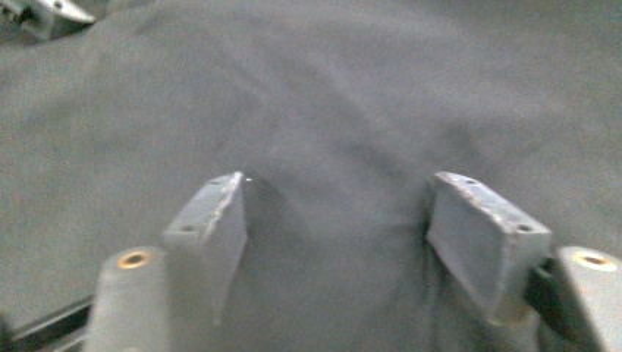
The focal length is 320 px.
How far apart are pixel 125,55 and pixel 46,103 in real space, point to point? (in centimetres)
4.8 cm
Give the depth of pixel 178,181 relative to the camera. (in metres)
0.145 m
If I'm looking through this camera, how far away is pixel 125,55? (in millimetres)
181 mm
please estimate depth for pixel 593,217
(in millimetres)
109 mm
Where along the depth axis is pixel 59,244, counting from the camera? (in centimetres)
13.1 cm
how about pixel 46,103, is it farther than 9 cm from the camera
Yes
